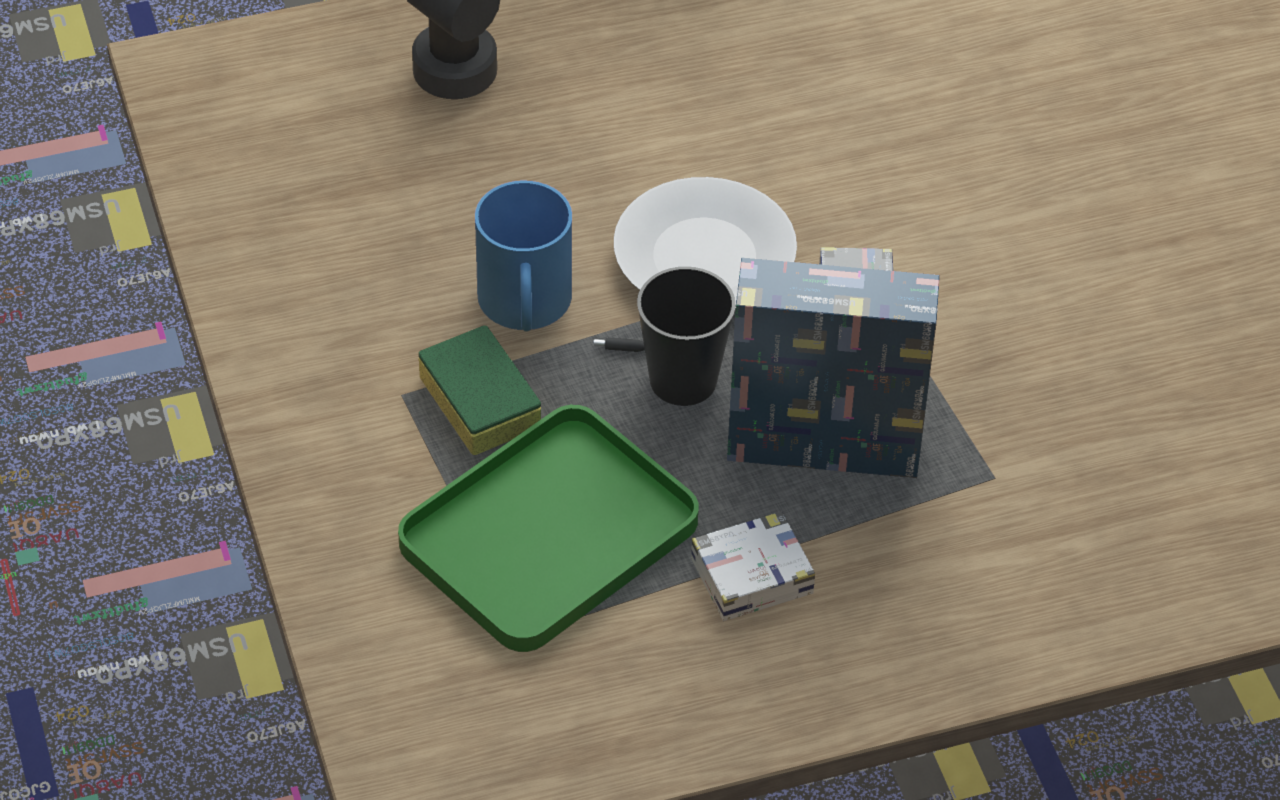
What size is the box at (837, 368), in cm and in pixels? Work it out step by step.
Actual span ~ 16.7 cm
Edges: (733, 359), (929, 376)
Span in pixels = sqrt((929 - 733)**2 + (376 - 359)**2) = 197 px
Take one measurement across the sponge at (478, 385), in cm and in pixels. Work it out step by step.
Actual span ~ 7.6 cm
Edges: (443, 410), (512, 363)
Span in pixels = sqrt((512 - 443)**2 + (410 - 363)**2) = 83 px
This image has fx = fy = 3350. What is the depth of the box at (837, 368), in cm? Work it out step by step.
Distance = focal length * actual span / span in pixels = 3350 * 16.7 / 197 = 284.0 cm
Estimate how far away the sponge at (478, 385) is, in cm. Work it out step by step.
Distance = focal length * actual span / span in pixels = 3350 * 7.6 / 83 = 306.7 cm
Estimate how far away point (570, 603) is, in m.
2.859
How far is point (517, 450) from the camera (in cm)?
296.2
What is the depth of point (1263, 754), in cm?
371.2
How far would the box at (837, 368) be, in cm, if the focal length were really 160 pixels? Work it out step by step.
Distance = focal length * actual span / span in pixels = 160 * 16.7 / 197 = 13.6 cm
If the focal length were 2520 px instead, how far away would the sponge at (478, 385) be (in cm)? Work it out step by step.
Distance = focal length * actual span / span in pixels = 2520 * 7.6 / 83 = 230.7 cm
